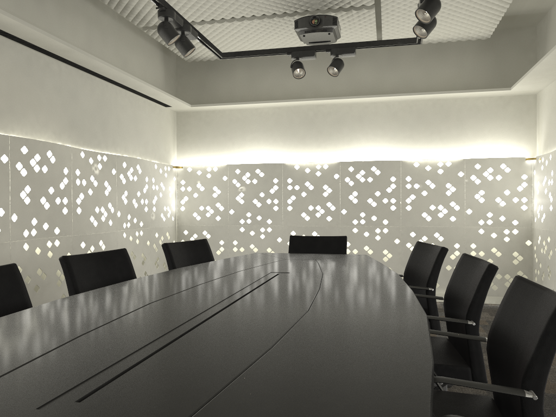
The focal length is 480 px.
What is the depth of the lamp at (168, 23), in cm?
272.4
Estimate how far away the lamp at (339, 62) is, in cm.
337.7
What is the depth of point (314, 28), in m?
3.656
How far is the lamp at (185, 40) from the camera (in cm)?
294.2
